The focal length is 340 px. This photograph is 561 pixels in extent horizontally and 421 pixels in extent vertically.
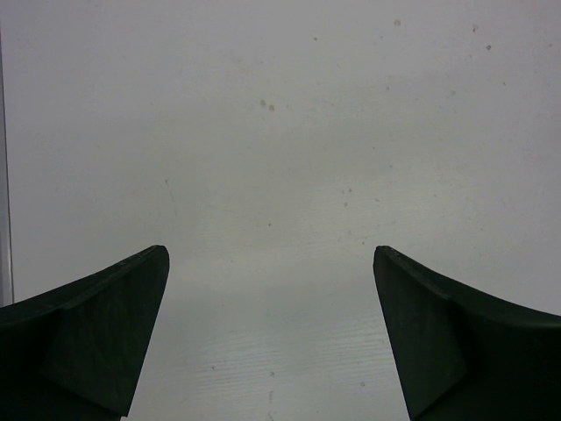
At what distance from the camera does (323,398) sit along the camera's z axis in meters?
0.343

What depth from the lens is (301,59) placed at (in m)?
0.390

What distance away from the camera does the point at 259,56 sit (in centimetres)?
39.1

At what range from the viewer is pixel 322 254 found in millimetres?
362

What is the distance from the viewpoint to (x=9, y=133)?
1.265 ft

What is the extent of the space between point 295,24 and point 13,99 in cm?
33.7

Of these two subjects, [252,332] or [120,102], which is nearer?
[252,332]

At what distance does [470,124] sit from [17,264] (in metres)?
0.519

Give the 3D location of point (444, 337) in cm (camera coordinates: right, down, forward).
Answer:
(4.0, 3.0, 8.5)

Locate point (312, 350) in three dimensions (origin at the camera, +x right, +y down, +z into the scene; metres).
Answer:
(0.030, 0.138, 0.349)

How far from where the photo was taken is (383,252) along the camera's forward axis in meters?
0.136

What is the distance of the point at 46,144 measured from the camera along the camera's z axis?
383 millimetres

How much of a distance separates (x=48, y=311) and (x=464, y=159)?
0.397 metres

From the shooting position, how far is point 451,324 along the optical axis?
0.081 metres

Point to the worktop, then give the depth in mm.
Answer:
(280,105), 383 mm

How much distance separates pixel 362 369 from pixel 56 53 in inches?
19.39

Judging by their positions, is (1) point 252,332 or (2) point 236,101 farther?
(2) point 236,101
